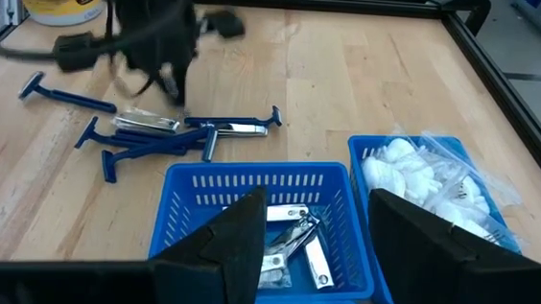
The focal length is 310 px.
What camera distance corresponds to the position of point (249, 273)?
79mm

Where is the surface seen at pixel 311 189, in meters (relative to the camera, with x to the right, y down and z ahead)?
(0.038, 0.034, 0.286)

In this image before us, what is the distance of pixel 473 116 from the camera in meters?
0.402

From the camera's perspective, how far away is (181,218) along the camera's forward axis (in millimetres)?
267

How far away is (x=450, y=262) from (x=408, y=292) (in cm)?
2.2

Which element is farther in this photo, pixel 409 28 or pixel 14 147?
pixel 409 28

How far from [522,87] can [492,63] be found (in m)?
1.879

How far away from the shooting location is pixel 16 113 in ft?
1.222

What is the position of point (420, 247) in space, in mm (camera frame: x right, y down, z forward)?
(34, 22, 70)

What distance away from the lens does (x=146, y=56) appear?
273 millimetres

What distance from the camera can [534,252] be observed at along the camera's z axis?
0.923 feet

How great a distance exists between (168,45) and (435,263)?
0.847 ft

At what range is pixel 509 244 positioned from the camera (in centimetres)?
22.3

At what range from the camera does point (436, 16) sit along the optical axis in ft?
1.859

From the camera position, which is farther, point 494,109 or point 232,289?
point 494,109

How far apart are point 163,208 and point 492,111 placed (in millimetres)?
433

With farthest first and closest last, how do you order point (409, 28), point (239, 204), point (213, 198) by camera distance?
point (409, 28), point (213, 198), point (239, 204)

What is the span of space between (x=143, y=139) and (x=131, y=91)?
0.095 meters

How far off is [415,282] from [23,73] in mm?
519

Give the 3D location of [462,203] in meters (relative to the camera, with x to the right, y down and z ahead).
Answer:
(0.156, 0.042, 0.243)

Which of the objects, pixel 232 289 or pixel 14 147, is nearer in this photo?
pixel 232 289

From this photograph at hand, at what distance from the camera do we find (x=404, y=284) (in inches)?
3.08

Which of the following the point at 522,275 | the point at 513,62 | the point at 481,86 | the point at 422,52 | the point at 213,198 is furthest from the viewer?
the point at 513,62
